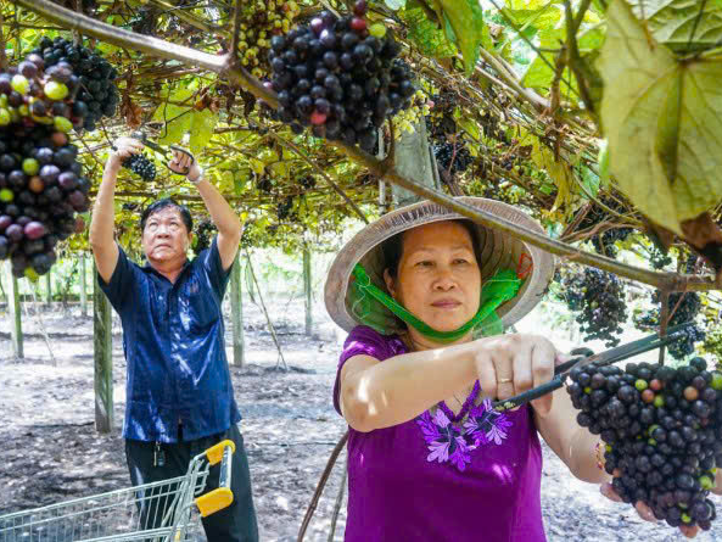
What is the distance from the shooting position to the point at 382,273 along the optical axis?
6.48 feet

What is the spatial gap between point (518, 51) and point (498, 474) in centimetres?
129

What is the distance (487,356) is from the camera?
1034mm

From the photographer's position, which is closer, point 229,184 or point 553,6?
point 553,6

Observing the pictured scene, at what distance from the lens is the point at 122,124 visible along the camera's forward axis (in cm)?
381

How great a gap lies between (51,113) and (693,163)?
671 mm

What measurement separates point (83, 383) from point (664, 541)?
8.50 meters

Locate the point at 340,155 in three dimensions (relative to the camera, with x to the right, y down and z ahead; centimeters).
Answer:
(-14, -75, 412)

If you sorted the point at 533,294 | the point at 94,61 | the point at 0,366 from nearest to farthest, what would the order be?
the point at 94,61 < the point at 533,294 < the point at 0,366

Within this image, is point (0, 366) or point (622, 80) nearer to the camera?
point (622, 80)

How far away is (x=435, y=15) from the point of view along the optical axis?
48.2 inches

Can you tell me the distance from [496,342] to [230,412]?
2358mm

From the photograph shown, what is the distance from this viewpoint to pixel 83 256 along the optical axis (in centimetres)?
1359

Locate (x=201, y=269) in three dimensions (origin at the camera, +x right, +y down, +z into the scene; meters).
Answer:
(-0.79, -0.01, 3.10)

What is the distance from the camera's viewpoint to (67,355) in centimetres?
1282

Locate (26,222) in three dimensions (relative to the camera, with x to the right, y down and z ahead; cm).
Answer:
(-37, -5, 69)

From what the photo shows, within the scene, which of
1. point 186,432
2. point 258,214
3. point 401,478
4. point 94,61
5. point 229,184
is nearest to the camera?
point 94,61

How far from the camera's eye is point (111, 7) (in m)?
1.95

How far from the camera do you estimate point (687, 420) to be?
0.84 meters

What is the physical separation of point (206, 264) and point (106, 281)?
478 millimetres

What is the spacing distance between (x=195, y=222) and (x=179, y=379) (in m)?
4.68

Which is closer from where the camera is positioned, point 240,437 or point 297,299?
point 240,437

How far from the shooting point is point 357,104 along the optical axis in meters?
0.82
